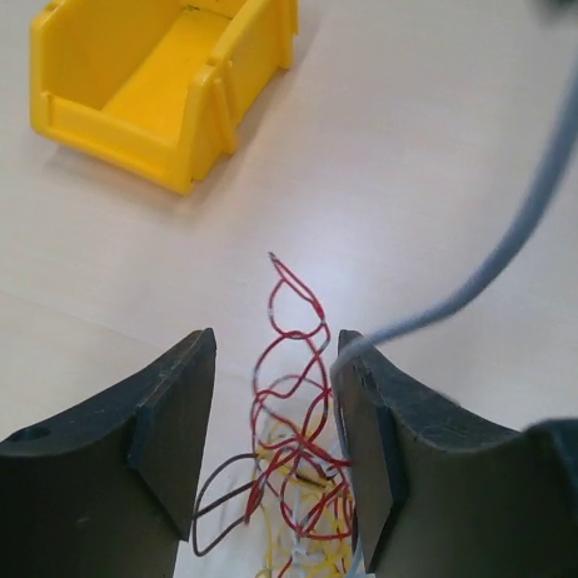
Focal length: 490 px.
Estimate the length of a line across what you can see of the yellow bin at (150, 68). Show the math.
Real size: about 15.2 cm
Opposite edges: (31, 85), (264, 85)
Size in the image = 264 - 31 = 233 px
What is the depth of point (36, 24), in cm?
28.9
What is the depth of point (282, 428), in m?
0.27
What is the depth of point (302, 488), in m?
0.25
